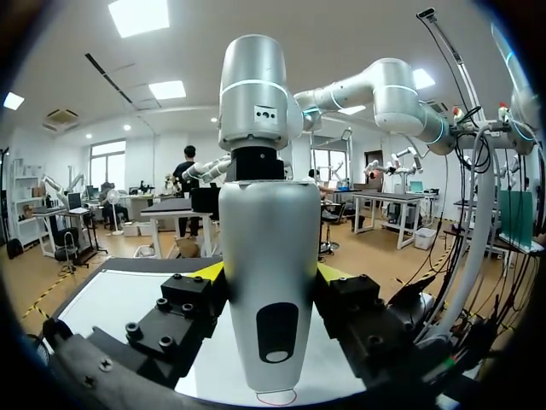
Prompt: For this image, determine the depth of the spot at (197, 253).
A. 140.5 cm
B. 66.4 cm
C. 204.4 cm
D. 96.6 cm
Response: C

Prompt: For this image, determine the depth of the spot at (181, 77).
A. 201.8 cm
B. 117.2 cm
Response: A

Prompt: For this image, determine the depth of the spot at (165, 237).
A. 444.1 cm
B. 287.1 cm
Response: B

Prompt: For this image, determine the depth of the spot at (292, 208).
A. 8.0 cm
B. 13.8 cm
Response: A

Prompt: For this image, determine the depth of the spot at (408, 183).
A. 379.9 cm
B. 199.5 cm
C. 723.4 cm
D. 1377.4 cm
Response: A

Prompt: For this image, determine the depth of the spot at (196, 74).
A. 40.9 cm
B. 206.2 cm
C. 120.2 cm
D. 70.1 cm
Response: B

